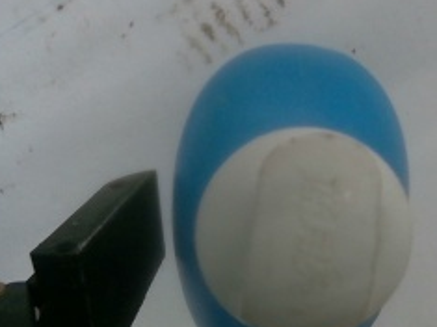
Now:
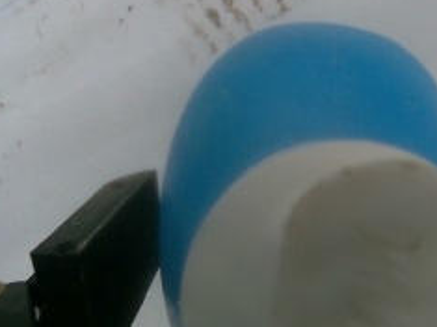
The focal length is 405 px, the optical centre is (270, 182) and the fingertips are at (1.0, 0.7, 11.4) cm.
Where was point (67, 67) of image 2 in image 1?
[75, 79]
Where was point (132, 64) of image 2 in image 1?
[134, 75]
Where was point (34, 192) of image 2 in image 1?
[45, 194]
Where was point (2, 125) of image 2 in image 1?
[15, 133]
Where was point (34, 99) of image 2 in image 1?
[44, 109]
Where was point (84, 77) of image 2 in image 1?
[90, 87]
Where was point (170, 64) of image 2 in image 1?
[168, 74]
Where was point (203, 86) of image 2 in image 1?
[205, 94]
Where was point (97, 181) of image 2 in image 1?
[100, 182]
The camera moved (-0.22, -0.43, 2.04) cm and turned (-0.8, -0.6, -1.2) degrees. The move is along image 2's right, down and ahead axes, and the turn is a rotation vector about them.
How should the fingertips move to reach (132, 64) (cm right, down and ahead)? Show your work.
Match in image 1: (134, 75)
Lens distortion: small
Without the rotation = (134, 75) rotated by (0.8, 0.6, 1.2) degrees = (141, 67)
Shift in x = 141 − 132 = 9 px, too small to triangulate
Estimated depth ≈ 21.8 cm
Right of the camera = (x − centre x) × depth / focal length = (132 − 270) × 21.8 / 405 = -7.4 cm
Down from the camera = (y − centre y) × depth / focal length = (64 − 182) × 21.8 / 405 = -6.4 cm
From the fingertips = (right, down, depth) − fingertips = (-7.4, -6.4, 21.8) − (1.0, 0.7, 11.4) = (-8.4, -7.1, 10.4) cm
Would the fingertips close on that exact spot? no
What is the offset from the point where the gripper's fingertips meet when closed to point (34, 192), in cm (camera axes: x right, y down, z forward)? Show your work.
Match in image 1: (45, 194)
Lens distortion: small
Without the rotation = (45, 194) rotated by (0.8, 0.6, 1.2) degrees = (50, 184)
Shift in x = 50 − 34 = 16 px
Pixels from centre = 50 − 270 = -220 px
Depth = (focal length × move right − pixels from centre × move ahead) / shift = (405 × (-0.22) − (-220) × 2.04) / 16 = (-89.1 − (-448.8)) / 16 = 359.7 / 16 = 22.5 cm
Right of the camera = (x − centre x) × depth / focal length = (34 − 270) × 22.5 / 405 = -13.1 cm
Down from the camera = (y − centre y) × depth / focal length = (192 − 182) × 22.5 / 405 = 0.6 cm
From the fingertips = (right, down, depth) − fingertips = (-13.1, 0.6, 22.5) − (1.0, 0.7, 11.4) = (-14.1, -0.1, 11.1) cm
Would the fingertips close on that exact spot? no
